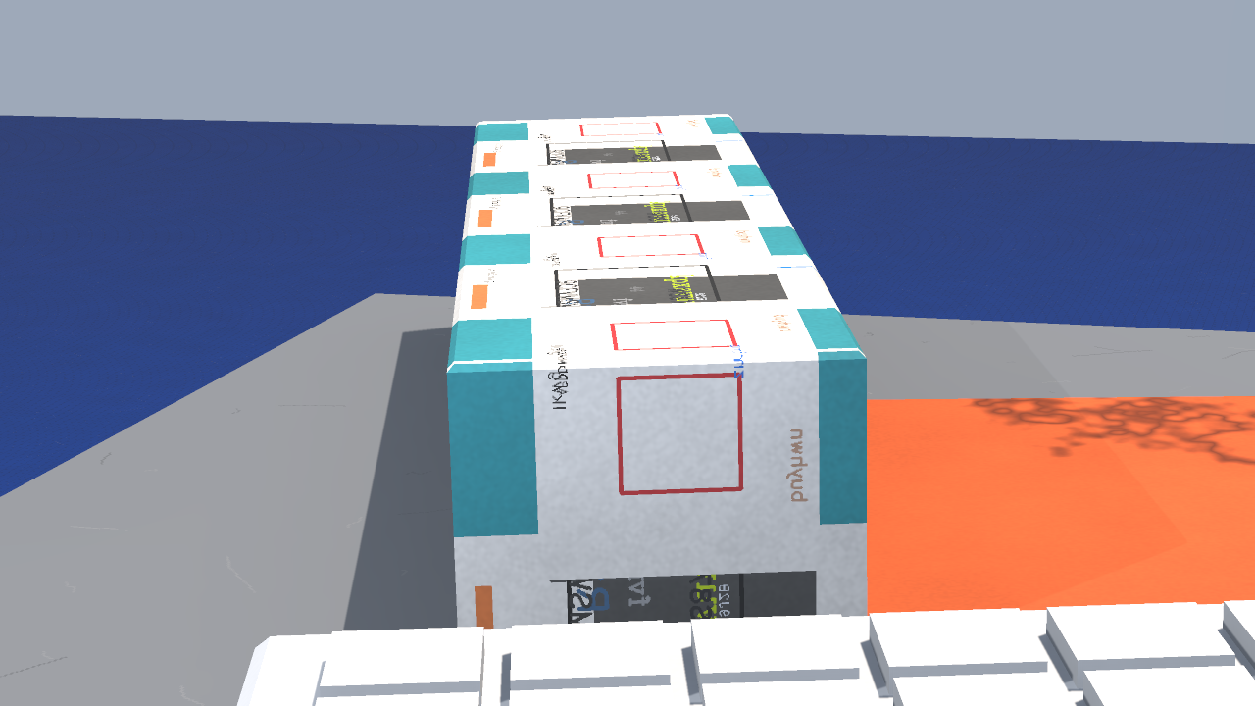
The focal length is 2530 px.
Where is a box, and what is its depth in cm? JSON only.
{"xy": [647, 385], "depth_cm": 29.1}
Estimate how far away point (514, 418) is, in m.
0.29
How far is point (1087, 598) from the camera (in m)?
0.32
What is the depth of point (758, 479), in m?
0.29
